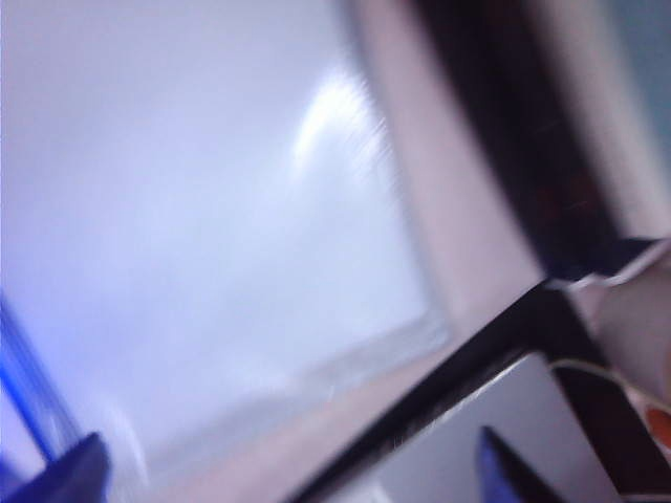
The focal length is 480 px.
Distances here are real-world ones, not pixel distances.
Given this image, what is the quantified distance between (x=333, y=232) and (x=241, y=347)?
90 mm

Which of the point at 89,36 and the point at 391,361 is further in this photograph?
the point at 391,361

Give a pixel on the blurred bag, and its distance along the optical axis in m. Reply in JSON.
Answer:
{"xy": [211, 240], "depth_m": 0.272}

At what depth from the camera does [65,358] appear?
267 mm

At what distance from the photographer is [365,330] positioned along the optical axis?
0.309 meters

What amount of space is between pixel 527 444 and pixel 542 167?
0.618ft

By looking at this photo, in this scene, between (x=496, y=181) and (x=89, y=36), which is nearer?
(x=89, y=36)

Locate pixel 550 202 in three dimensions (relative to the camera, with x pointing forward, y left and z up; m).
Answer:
(0.280, -0.122, 0.028)

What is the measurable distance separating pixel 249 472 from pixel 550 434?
0.671 feet

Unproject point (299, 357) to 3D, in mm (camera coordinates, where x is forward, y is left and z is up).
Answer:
(301, 27, -68)

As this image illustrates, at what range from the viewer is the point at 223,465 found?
0.992 feet

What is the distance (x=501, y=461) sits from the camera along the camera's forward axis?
0.086 metres

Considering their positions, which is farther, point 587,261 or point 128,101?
point 587,261

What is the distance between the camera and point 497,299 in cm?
32.8

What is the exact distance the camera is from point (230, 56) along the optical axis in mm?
249

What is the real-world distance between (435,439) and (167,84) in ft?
0.865

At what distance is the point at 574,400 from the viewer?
35.0 centimetres

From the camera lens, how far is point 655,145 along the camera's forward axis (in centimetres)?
23.4
